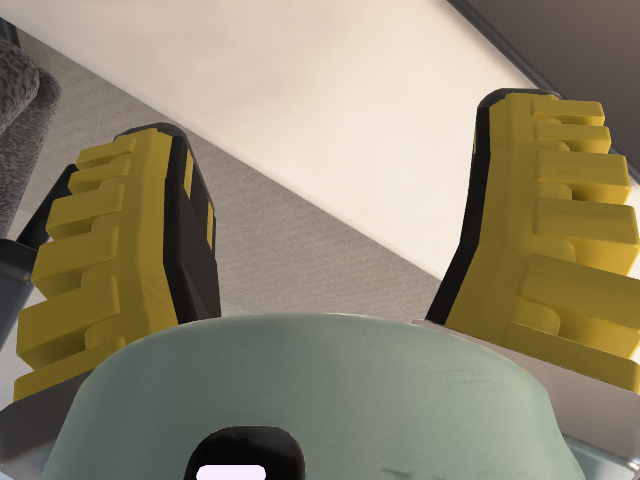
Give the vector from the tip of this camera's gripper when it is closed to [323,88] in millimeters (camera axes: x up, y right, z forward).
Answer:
(51, -1, 88)

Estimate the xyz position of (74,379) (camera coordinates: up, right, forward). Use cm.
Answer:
(-1.9, -3.3, 6.4)

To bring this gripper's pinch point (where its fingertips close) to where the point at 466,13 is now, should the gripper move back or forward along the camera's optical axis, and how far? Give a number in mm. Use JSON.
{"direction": "forward", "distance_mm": 53}

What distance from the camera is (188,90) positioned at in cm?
20.9

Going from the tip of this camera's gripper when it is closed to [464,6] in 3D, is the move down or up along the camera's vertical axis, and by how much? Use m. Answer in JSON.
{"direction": "up", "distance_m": 0.068}

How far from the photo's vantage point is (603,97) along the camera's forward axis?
190 millimetres

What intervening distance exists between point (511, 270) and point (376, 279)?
1.364 metres

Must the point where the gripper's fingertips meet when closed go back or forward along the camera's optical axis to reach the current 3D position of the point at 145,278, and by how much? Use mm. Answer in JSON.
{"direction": "back", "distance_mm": 38}

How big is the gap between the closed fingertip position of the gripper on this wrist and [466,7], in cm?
9.8

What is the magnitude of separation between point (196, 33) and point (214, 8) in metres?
0.013

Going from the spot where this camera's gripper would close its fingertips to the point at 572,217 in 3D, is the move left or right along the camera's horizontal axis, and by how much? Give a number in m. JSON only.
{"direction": "right", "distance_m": 0.037}

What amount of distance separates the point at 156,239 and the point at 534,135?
0.074m

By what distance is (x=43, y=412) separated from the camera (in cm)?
6.1

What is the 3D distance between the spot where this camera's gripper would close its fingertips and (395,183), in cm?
12.9

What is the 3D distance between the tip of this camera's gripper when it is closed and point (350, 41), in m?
0.098

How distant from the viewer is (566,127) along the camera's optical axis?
0.091m

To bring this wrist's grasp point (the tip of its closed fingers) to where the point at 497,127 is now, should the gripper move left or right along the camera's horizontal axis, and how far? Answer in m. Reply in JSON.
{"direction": "right", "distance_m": 0.034}

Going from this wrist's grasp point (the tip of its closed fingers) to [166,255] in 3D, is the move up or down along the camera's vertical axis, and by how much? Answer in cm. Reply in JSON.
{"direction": "down", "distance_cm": 1.7}

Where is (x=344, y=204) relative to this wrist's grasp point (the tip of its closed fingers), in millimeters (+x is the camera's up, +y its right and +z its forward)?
(4, 10, 135)

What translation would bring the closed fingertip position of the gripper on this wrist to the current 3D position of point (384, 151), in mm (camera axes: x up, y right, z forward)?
(28, 28, 110)
